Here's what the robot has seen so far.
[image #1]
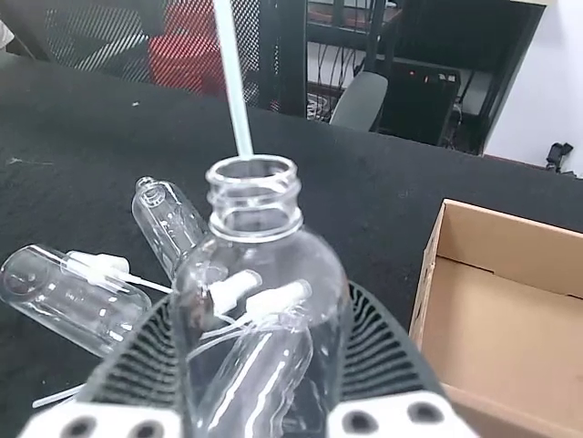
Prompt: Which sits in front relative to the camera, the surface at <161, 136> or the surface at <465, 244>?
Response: surface at <465, 244>

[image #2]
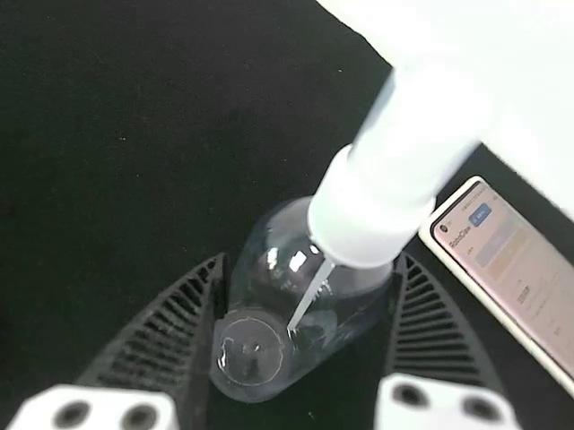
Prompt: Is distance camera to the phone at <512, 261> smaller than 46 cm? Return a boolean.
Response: True

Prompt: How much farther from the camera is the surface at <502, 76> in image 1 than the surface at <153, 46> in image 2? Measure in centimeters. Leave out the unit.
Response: 124.1

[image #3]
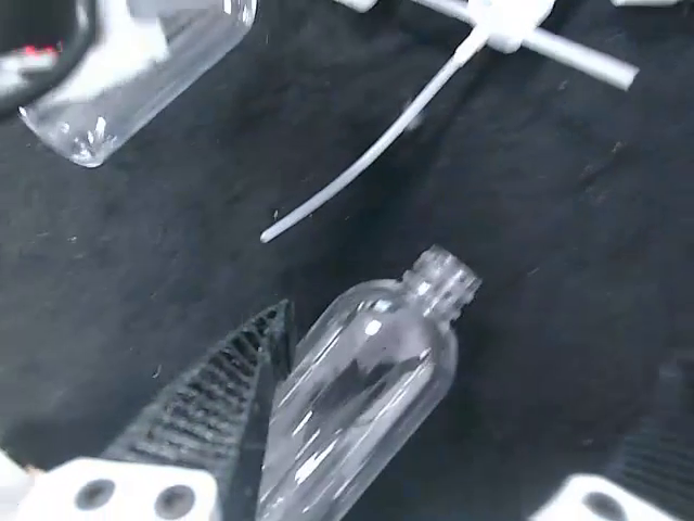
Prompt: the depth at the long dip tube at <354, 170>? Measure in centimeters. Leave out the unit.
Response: 17.7

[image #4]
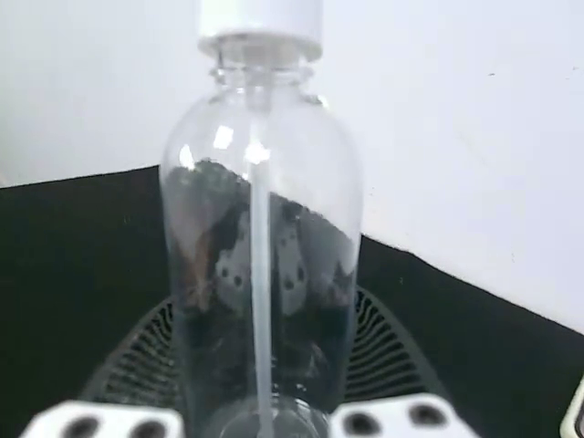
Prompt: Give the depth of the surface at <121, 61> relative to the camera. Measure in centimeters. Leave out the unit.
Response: 62.9

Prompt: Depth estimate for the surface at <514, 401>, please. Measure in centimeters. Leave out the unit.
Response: 21.8

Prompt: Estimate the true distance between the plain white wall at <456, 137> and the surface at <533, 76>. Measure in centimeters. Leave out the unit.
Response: 6.8

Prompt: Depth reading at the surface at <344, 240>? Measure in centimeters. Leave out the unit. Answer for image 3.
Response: 17.4

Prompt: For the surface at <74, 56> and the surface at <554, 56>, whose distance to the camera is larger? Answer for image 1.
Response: surface at <554, 56>

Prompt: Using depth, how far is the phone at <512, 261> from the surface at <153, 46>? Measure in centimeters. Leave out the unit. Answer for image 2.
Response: 25.8

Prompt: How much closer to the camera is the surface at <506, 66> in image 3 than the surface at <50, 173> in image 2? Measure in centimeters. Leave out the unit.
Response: 2.8

